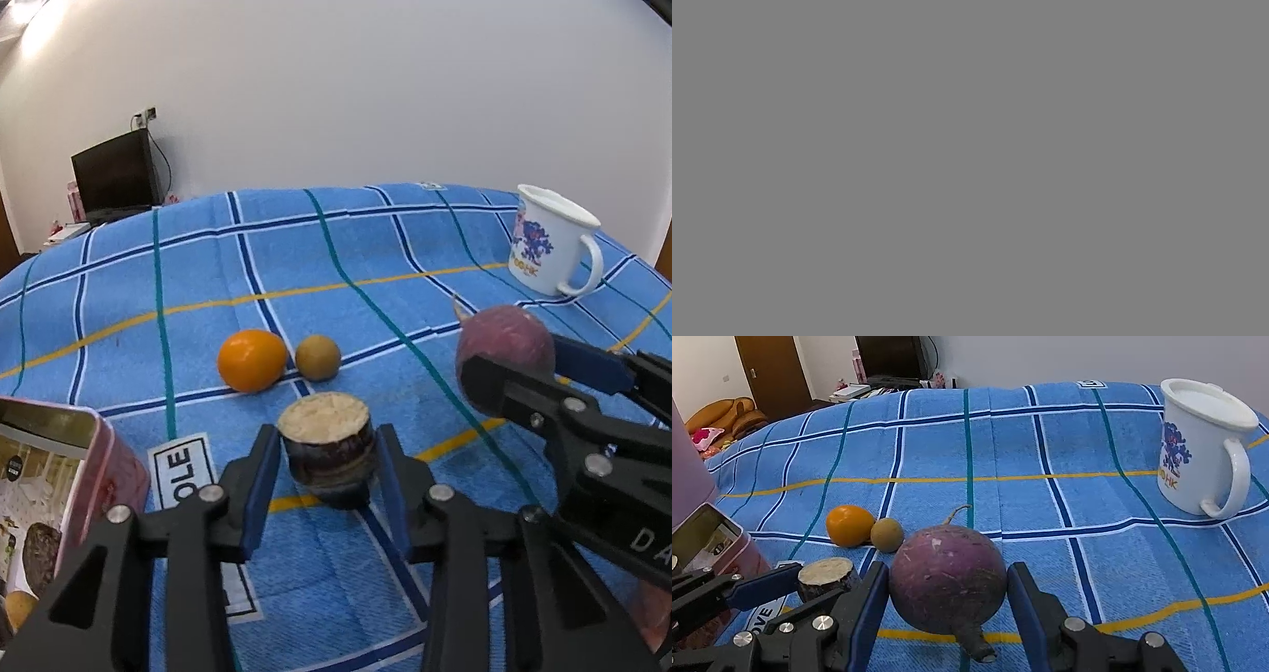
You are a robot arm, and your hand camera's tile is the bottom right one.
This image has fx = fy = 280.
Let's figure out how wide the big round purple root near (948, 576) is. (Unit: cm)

4.6

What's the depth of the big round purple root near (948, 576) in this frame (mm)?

100

